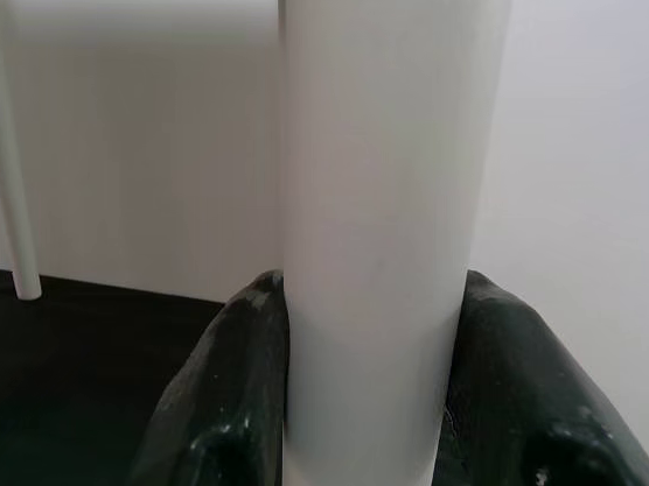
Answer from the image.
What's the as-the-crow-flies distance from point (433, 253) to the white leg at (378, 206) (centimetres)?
1.2
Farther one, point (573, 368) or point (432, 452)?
point (432, 452)
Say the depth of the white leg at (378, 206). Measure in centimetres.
6.8
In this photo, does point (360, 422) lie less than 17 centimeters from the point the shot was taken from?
yes
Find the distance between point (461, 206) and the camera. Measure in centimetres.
7.2
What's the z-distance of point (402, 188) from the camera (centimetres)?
6.8
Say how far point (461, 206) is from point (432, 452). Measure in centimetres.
5.0
